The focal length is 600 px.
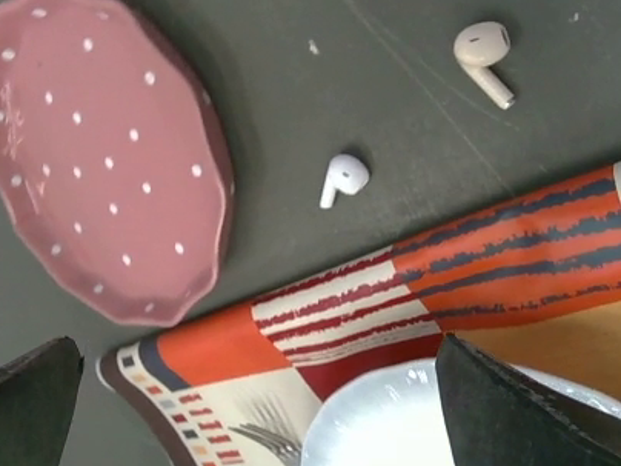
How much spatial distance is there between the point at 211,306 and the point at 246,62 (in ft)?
0.481

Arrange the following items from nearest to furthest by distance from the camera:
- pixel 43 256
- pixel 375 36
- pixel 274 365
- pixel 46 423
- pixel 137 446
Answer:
1. pixel 46 423
2. pixel 375 36
3. pixel 274 365
4. pixel 43 256
5. pixel 137 446

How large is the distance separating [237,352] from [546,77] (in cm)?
21.4

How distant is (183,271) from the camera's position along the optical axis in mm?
343

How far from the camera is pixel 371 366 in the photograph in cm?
30.6

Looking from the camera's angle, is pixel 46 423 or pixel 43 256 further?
pixel 43 256

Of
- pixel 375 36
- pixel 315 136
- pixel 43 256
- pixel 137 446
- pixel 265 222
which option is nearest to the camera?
pixel 375 36

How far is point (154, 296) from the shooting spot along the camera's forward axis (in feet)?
1.188

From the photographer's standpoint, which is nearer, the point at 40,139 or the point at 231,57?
the point at 231,57

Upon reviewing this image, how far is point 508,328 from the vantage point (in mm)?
249

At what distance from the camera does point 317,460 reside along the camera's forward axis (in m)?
0.300

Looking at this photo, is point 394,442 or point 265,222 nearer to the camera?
point 394,442

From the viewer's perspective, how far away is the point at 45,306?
1.502 ft

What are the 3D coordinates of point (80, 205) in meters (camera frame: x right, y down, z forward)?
(-0.144, -0.017, 0.370)

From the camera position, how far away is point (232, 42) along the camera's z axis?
280 mm

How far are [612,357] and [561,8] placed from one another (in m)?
0.130

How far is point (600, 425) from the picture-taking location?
0.092m

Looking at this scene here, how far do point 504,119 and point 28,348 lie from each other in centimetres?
44.0

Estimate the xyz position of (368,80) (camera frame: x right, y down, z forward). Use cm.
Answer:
(2.3, -6.2, 25.4)

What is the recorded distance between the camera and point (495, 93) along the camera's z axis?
22.5cm

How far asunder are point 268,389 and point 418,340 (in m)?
0.110

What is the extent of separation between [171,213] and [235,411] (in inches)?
5.41

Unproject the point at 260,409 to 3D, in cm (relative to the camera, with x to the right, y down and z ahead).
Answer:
(-3.1, 10.9, 36.6)
